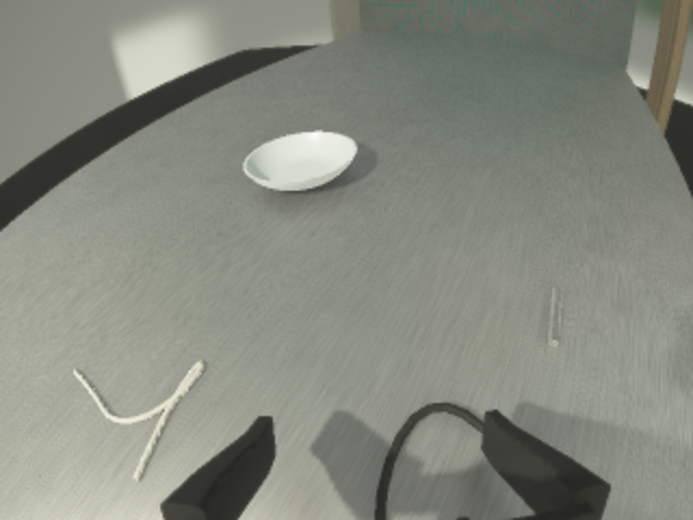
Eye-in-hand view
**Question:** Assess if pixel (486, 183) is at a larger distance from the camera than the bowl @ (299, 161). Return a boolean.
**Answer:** False

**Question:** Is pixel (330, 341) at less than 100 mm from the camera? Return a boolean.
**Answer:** False

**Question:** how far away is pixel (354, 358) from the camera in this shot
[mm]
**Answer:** Looks like 228 mm.

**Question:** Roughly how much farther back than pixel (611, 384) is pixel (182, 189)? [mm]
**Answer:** It's 234 mm farther away.

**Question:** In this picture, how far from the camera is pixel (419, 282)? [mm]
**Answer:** Roughly 270 mm.

